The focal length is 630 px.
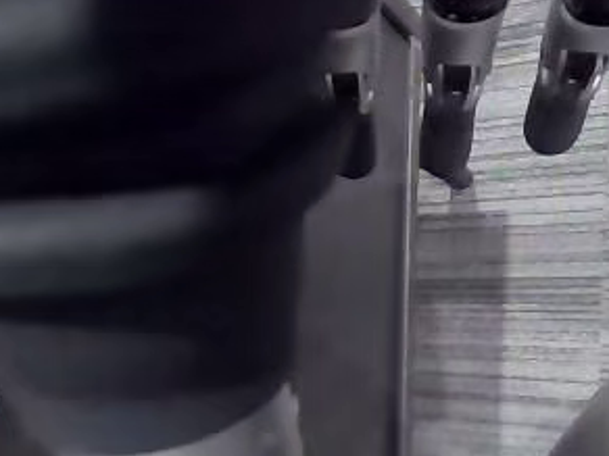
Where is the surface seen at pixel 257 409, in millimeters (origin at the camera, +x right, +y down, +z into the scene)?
(-5, 18, 62)

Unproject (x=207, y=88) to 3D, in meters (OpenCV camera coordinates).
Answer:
(-0.007, -0.010, 0.050)

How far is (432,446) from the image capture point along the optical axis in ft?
2.135

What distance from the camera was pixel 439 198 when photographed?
0.686m

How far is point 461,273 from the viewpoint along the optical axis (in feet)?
2.172

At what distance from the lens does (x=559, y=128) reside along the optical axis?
16.4cm

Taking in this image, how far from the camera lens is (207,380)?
0.058 m

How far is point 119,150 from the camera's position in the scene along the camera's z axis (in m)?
0.050

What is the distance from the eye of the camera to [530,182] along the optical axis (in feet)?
2.107

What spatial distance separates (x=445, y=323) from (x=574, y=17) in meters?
0.566

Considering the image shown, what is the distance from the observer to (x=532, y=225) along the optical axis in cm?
63.3

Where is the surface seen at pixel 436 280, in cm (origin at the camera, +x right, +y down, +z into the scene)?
(14.4, 5.6, 67.5)

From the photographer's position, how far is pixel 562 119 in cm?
16.0

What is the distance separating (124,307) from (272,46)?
0.024 meters

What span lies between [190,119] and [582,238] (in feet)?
2.053
